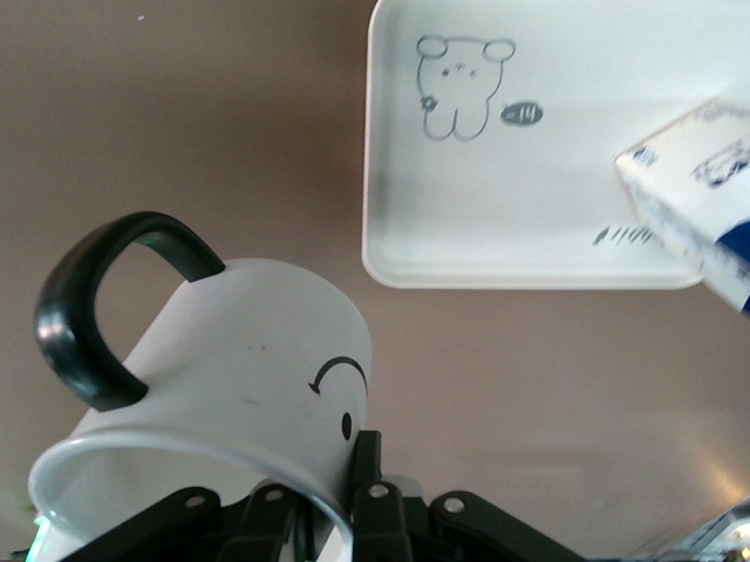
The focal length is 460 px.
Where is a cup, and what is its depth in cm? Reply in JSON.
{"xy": [240, 391], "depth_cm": 12.3}
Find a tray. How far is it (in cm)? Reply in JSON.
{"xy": [506, 104], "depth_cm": 29.2}
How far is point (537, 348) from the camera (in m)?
0.44
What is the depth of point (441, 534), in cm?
10.5
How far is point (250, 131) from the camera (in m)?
0.29
